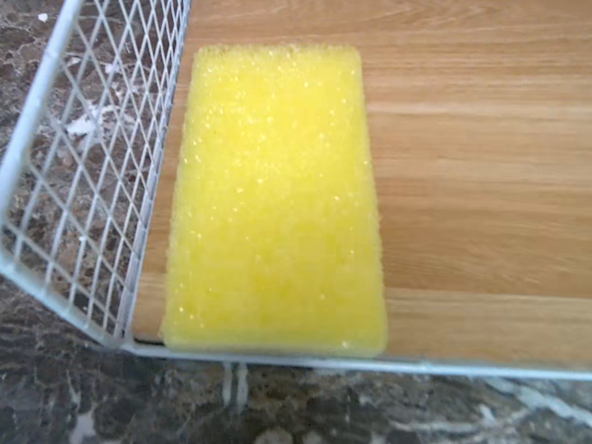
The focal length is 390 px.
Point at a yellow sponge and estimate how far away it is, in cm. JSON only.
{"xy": [278, 198], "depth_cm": 13.3}
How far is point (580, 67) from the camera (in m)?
0.177
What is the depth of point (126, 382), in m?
0.143
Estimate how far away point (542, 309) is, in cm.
13.4
